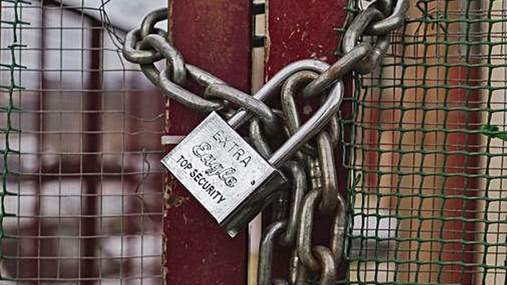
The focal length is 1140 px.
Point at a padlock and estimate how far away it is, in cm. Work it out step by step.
Pixel: (239, 162)
Edge pixels: (194, 196), (341, 82)
Span in the image = √((341 - 194)² + (196 - 82)²) = 186 px
True span ≈ 11.0 cm
Distance = focal length × true span / span in the image = 1140 × 11.0 / 186 = 67.4 cm
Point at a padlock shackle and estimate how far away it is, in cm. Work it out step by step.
Pixel: (277, 84)
Edge pixels: (227, 122), (317, 59)
Span in the image = √((317 - 227)² + (122 - 59)²) = 110 px
True span ≈ 6.7 cm
Distance = focal length × true span / span in the image = 1140 × 6.7 / 110 = 69.4 cm
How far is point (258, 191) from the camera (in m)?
0.666
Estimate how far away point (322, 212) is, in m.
0.683
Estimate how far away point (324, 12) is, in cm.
71.1
